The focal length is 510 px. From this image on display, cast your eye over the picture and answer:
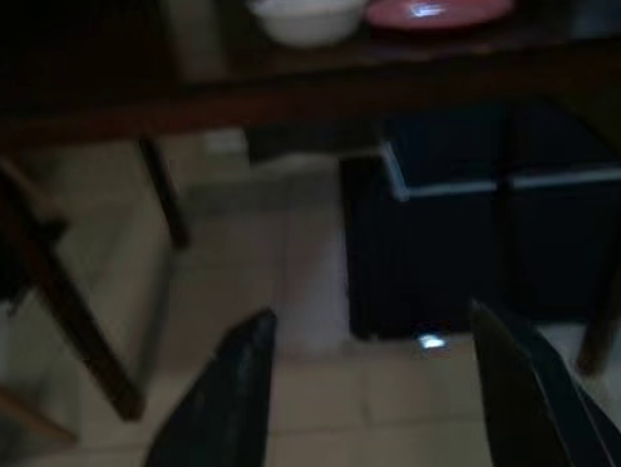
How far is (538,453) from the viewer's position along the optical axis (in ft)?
0.240

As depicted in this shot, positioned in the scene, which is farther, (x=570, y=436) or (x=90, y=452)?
(x=90, y=452)

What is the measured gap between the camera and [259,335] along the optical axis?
0.317ft

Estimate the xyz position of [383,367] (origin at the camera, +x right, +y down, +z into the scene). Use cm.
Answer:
(14.5, 26.5, 99.1)

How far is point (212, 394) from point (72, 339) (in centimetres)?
88.4

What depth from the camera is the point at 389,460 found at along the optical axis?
839 millimetres

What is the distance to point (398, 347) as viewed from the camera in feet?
3.354

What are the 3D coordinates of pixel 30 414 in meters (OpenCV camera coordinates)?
(-0.492, 0.320, 0.900)

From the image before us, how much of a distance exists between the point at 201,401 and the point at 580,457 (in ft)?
0.183

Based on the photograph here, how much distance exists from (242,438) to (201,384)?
1.3 centimetres

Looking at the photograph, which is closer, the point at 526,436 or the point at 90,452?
the point at 526,436

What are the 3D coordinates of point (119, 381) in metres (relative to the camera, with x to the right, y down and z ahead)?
(-0.348, 0.270, 0.933)

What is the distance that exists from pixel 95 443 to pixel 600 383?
0.945 metres

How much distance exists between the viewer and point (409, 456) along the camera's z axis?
0.838 m

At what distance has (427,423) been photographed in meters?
0.877

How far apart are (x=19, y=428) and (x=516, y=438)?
1.164 meters

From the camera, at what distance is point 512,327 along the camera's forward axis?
3.54 inches

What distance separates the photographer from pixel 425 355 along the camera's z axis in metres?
0.994

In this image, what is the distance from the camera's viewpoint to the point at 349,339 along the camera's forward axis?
106.1cm

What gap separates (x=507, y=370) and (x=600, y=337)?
3.020 feet
